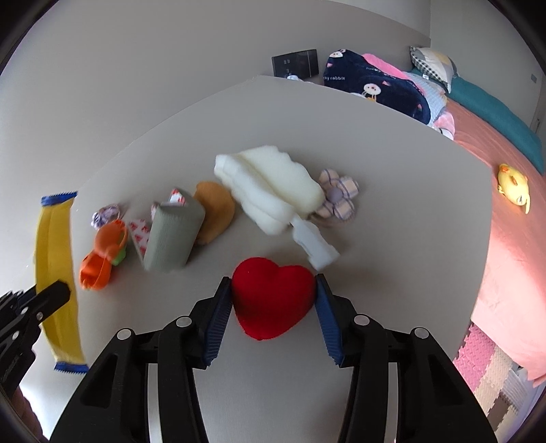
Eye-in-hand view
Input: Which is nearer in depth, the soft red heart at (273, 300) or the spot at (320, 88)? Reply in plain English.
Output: Should be the soft red heart at (273, 300).
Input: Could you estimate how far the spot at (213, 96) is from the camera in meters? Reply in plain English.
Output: Close to 0.339 metres.
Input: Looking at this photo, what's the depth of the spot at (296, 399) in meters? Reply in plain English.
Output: The spot at (296, 399) sits about 0.091 metres away.
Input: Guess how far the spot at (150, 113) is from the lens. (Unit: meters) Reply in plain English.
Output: Roughly 0.289 metres from the viewpoint.
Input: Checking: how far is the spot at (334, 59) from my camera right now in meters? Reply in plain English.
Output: The spot at (334, 59) sits about 0.411 metres away.
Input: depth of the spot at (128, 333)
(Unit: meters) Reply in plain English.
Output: That's 0.063 metres.
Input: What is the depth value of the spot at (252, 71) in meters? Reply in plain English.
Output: I'd say 0.374 metres.
